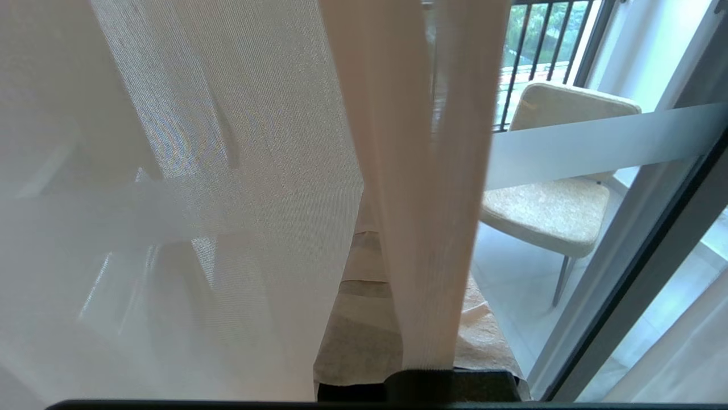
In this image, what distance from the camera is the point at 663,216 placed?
1.705 feet

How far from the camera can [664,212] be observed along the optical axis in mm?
517

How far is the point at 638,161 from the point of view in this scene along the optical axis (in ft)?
1.518

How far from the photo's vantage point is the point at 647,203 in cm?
51.4

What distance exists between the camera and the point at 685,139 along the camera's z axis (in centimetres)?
46.3
